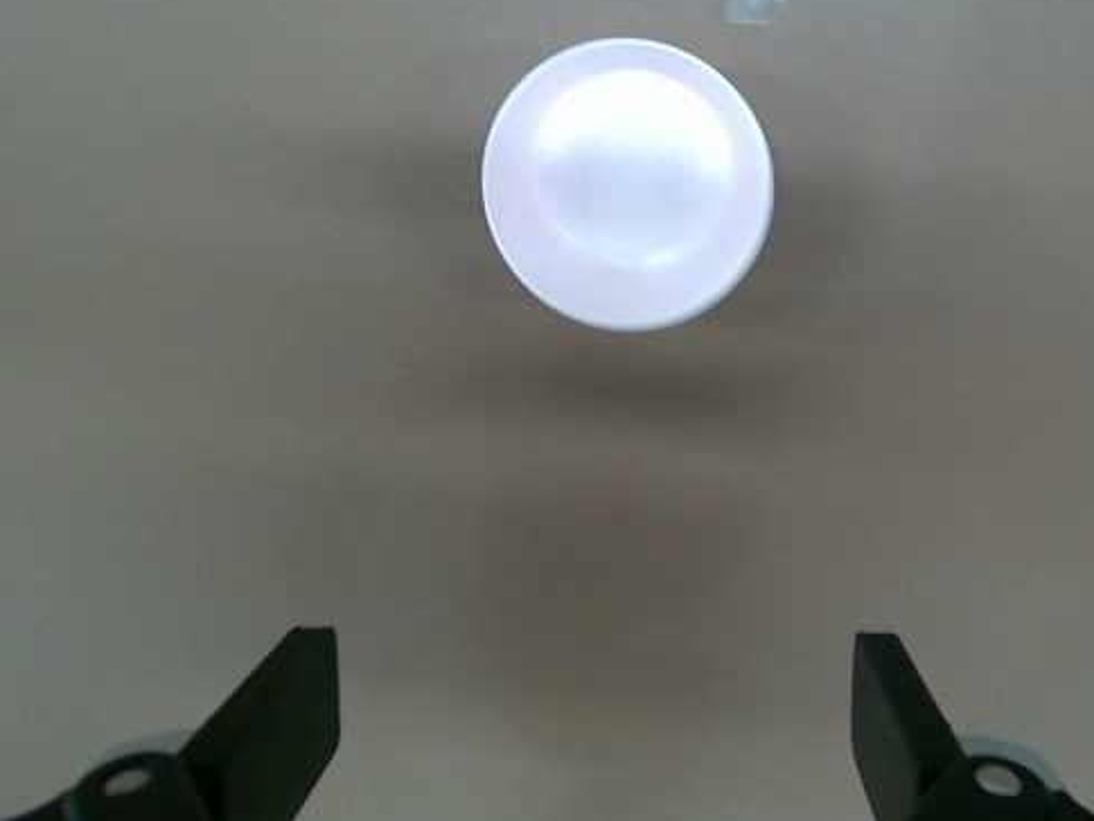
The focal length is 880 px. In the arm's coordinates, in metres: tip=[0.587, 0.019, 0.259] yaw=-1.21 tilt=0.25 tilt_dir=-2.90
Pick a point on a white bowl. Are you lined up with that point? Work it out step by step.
White bowl: at (625, 161)
Where the gripper would land: (646, 273)
Gap right in the image ~ -0.008 m
Gap up in the image ~ 0.050 m
Image right, in the arm's axes = (cos(yaw), sin(yaw)) = (cos(-1.21), sin(-1.21)) = (0.353, -0.936)
Image up, in the arm's axes = (-sin(yaw), cos(yaw)) = (0.936, 0.353)
Move = gap right * image right + gap up * image up = -0.008 * (0.353, -0.936) + 0.050 * (0.936, 0.353) = (0.044, 0.025) m
New position = tip + move = (0.587, 0.019) + (0.044, 0.025) = (0.631, 0.044) m
Length of the move = sqrt(0.044**2 + 0.025**2) = 0.051 m
Lined up (within 0.02 m)? 0.051 >= 0.02, so no
